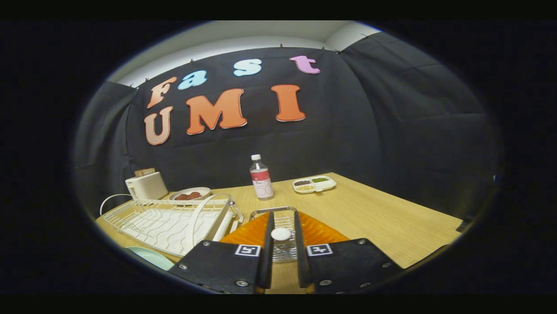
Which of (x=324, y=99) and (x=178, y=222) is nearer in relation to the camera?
(x=178, y=222)

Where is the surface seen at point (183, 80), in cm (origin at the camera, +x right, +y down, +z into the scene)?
(-60.5, -56.8, 65.9)

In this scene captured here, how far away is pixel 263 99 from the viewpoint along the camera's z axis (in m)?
0.704

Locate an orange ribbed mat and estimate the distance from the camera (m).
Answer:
(322, 231), 0.094 m

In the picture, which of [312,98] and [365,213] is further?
[312,98]

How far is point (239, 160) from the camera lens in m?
0.709

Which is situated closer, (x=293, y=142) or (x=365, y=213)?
(x=365, y=213)

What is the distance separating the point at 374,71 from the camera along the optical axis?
58.8cm

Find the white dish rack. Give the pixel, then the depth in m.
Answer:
[168,220], 0.307 m

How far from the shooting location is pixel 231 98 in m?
0.689

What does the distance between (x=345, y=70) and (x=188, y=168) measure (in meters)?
1.160

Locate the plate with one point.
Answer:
(151,257)

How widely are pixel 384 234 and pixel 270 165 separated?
1.998ft

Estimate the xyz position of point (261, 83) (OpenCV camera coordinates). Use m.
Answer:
(-0.090, -0.460, 0.700)

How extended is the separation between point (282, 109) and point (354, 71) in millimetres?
623

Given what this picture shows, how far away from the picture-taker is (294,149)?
0.729 metres

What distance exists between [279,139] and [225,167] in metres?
0.316

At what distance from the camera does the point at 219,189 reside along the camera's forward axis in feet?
2.225

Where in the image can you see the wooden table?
(383, 215)

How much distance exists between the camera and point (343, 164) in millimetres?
747

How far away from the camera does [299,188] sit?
20.40 inches

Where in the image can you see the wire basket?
(275, 212)

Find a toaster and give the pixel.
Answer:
[146,184]
